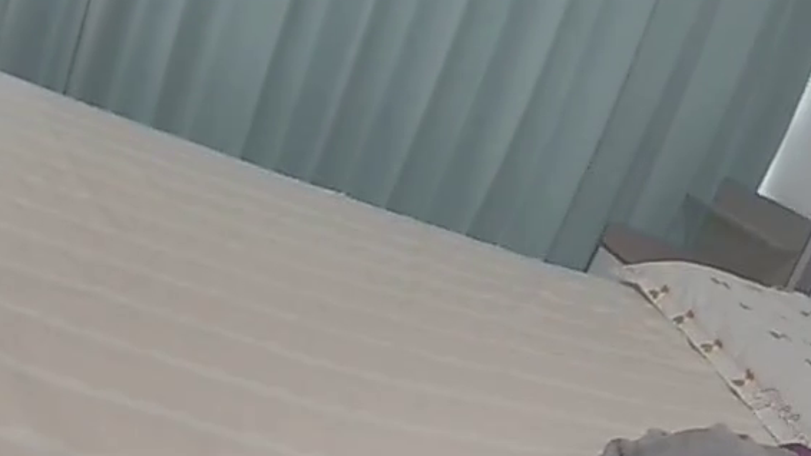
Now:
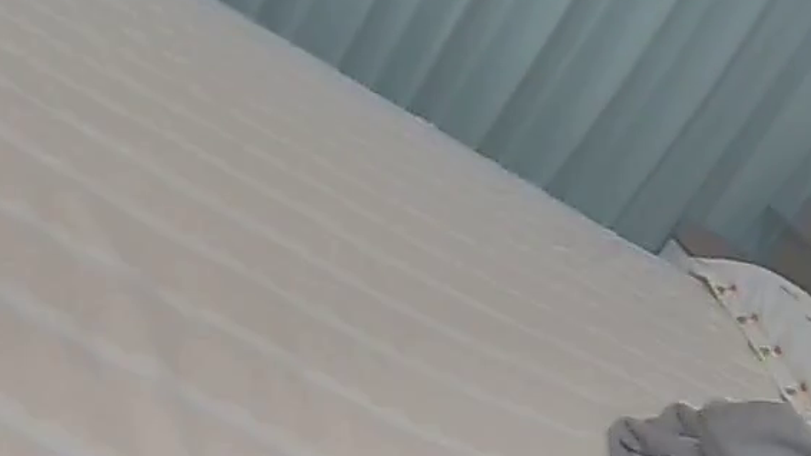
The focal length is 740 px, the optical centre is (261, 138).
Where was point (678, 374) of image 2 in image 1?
[619, 399]
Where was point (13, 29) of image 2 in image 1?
out of view
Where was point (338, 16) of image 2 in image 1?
[232, 103]
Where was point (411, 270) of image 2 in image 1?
[334, 364]
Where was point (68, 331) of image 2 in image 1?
out of view
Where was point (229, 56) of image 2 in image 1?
[128, 173]
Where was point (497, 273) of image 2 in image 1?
[423, 342]
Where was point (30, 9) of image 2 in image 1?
out of view
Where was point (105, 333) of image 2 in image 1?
out of view
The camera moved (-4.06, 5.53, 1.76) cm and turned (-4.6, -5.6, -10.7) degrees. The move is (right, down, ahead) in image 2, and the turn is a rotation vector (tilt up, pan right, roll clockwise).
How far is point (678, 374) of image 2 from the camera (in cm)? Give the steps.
Same point in image 1: (619, 399)
Lens distortion: too large to triangulate
Depth by eye ~ 82.0 cm
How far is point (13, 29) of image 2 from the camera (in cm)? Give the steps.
Same point in image 1: out of view, so can't triangulate
Depth by eye ~ 73.0 cm
